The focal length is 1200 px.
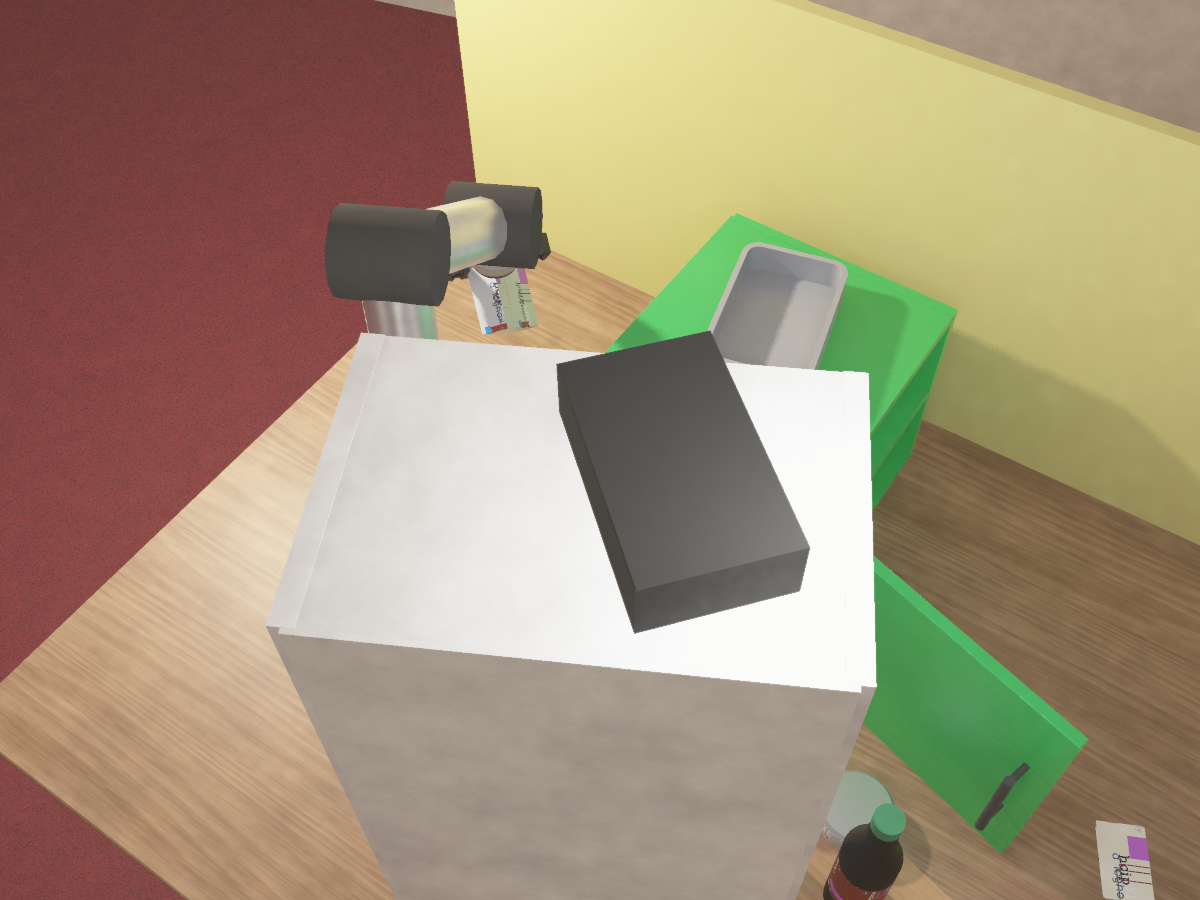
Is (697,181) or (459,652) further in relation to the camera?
(697,181)

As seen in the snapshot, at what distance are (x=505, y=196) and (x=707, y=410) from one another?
0.522 m

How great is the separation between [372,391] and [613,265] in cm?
115.7

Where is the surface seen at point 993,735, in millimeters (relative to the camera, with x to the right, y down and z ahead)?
(393, 285, 1194)

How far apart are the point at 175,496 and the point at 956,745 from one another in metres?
1.795

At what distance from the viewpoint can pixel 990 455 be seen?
1650 millimetres

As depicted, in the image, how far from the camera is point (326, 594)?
2.107 feet

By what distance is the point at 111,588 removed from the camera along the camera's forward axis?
1537mm

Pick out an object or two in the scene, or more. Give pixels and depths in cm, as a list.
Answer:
- box [679, 482]: 62.9 cm
- tray [778, 308]: 142.5 cm

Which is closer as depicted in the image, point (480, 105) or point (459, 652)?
point (459, 652)

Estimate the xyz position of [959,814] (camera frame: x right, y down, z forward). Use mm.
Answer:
(403, 408, 1340)

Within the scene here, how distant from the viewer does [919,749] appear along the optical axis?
1332mm

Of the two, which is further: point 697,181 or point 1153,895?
point 697,181

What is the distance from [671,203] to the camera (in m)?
1.679

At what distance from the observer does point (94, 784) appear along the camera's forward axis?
1377 millimetres

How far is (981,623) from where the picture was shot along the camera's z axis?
149.1 cm

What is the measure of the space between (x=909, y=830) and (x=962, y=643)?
0.297 metres

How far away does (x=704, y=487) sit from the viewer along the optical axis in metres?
0.627
